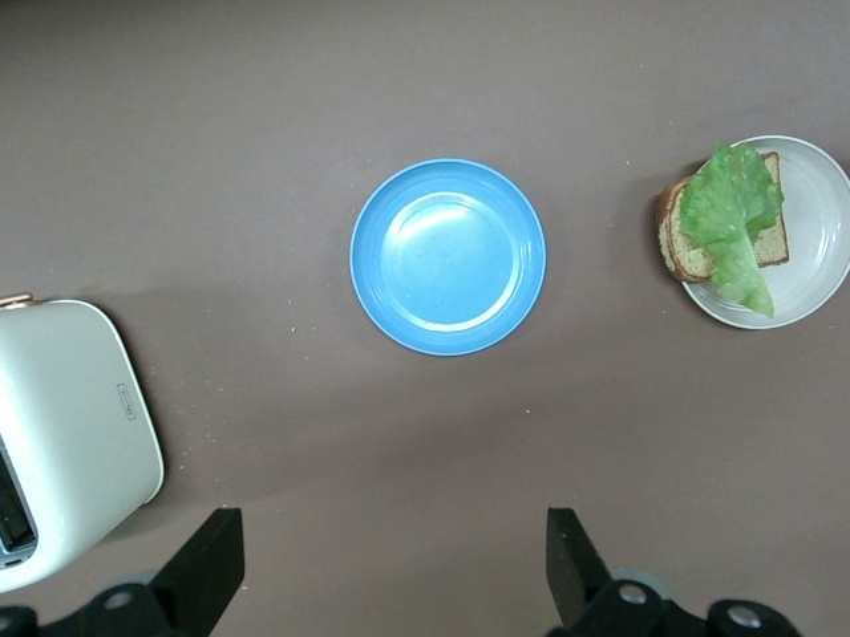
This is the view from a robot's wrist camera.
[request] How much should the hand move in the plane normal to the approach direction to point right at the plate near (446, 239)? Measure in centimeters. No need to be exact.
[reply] right by 3 centimeters / up by 12 centimeters
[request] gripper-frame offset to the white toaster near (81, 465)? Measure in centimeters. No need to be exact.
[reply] left by 28 centimeters / down by 8 centimeters / forward by 26 centimeters
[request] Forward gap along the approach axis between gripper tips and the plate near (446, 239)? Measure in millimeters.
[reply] 380 millimeters
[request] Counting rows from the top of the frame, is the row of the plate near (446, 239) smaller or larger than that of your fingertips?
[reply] smaller
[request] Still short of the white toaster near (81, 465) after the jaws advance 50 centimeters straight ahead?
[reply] no
